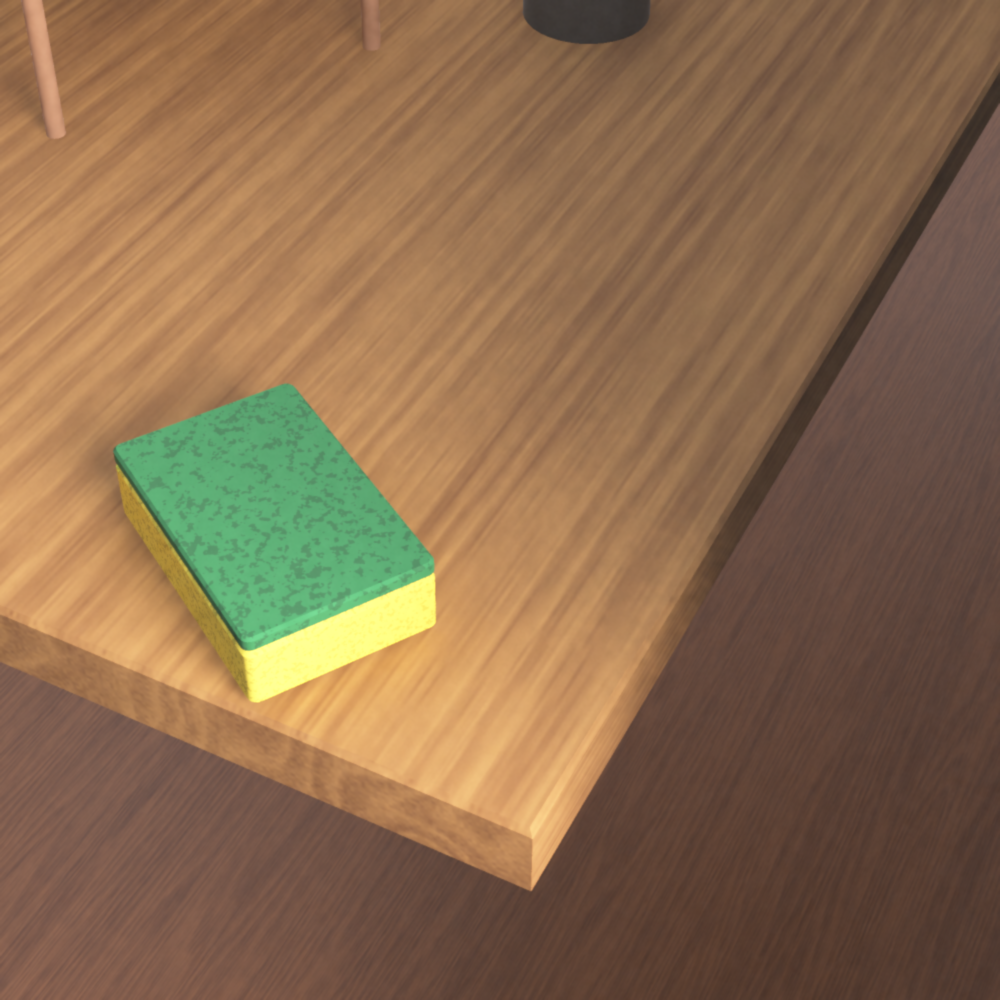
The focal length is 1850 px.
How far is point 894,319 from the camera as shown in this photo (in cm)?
202.3

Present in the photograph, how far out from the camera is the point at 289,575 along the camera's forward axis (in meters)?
0.563

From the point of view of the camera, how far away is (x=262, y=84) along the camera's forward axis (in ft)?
2.706

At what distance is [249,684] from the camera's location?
55.8 cm

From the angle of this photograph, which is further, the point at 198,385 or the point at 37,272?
the point at 37,272

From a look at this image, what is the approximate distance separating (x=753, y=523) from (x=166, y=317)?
115.3cm

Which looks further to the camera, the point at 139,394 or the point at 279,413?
the point at 139,394

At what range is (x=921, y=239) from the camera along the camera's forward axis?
2.131 m

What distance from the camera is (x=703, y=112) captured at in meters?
0.810

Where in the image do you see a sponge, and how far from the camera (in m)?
[275, 540], 0.574 m

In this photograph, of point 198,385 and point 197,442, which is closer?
point 197,442

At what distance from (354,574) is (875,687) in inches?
45.26

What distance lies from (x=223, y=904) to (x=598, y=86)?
0.862 metres

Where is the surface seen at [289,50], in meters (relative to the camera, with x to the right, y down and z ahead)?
(-0.096, -0.206, 0.846)

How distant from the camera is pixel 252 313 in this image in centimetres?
70.5

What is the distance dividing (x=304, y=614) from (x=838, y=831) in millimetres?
1060

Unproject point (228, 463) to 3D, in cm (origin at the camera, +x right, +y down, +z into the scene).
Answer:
(-8.8, -1.2, 59.9)

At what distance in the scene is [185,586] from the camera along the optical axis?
1.912 feet
